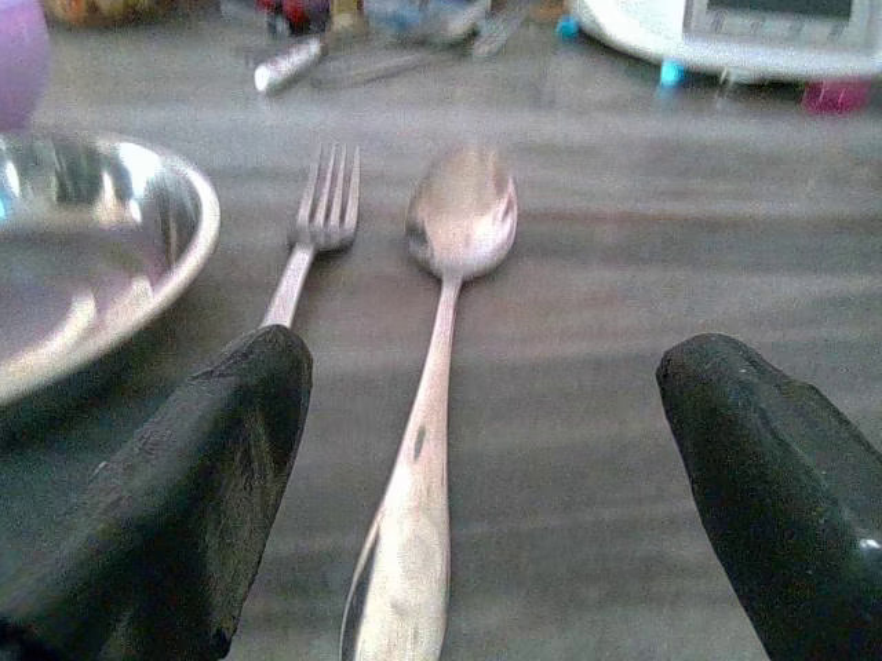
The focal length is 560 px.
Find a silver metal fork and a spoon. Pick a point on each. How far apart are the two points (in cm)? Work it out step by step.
Silver metal fork: at (320, 227), depth ~ 19.2 cm
Spoon: at (463, 205), depth ~ 19.0 cm
Gap in the image plane ~ 5.0 cm
Depth gap = 19.2 - 19.0 = 0.2 cm
Distance = sqrt(gap in the image plane**2 + depth gap**2) = sqrt(5.0**2 + 0.2**2) = 5.0 cm
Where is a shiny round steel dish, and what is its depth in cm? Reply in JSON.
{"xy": [112, 221], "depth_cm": 17.1}
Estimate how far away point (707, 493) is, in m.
0.08
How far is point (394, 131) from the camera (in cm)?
27.3
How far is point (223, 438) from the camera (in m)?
0.07
